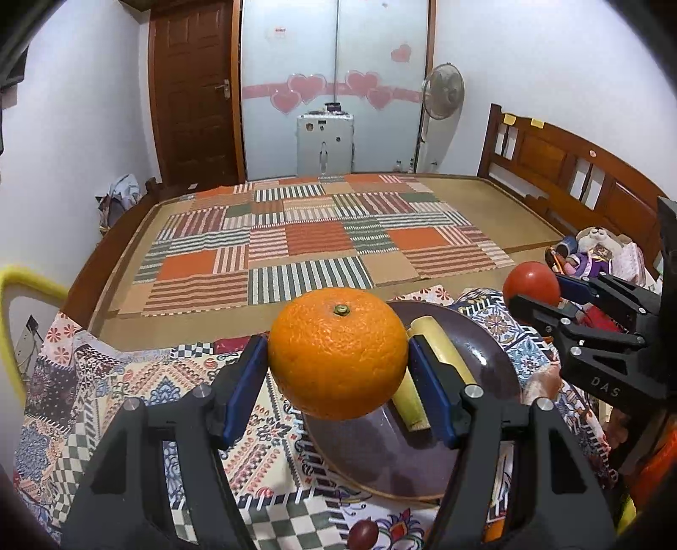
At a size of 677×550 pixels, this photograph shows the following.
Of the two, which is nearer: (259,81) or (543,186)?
(543,186)

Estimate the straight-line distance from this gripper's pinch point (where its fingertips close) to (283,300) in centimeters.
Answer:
44.5

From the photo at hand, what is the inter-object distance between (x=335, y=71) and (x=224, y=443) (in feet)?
6.90

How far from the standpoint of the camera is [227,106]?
1877 mm

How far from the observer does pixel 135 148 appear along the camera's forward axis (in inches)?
62.57

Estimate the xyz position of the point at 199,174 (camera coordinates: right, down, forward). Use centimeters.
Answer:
(-139.7, -98.7, 219.8)

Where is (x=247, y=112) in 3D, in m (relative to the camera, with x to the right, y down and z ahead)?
(-0.672, -1.168, 1.546)

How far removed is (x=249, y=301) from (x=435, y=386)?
524 mm

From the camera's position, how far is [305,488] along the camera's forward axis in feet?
0.47

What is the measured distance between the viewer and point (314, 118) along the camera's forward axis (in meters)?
1.40

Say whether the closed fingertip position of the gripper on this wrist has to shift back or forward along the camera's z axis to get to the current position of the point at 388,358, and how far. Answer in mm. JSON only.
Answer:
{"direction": "back", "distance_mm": 32}

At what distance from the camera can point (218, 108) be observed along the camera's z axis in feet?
6.10

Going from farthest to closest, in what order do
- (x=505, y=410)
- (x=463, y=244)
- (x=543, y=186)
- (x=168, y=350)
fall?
(x=543, y=186)
(x=463, y=244)
(x=168, y=350)
(x=505, y=410)

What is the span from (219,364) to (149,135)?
8.897 feet

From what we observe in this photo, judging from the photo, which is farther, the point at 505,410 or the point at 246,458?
the point at 246,458

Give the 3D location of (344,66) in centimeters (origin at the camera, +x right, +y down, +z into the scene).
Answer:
(3.4, -153.0, 147.9)

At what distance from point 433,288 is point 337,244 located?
293mm

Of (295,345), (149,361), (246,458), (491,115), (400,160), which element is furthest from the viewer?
(400,160)

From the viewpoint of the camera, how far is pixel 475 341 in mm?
231

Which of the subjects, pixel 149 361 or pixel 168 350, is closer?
pixel 149 361

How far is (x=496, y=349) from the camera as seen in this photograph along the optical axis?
0.711 feet

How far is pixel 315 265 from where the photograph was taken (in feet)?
2.15

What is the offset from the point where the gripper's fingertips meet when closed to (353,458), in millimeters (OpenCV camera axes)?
(11, 98, 21)

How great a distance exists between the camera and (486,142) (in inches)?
51.29

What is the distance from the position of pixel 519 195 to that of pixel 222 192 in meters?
1.56

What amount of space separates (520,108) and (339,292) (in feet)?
5.39

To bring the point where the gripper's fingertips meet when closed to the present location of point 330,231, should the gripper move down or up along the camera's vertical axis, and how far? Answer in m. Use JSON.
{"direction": "up", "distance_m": 0.162}
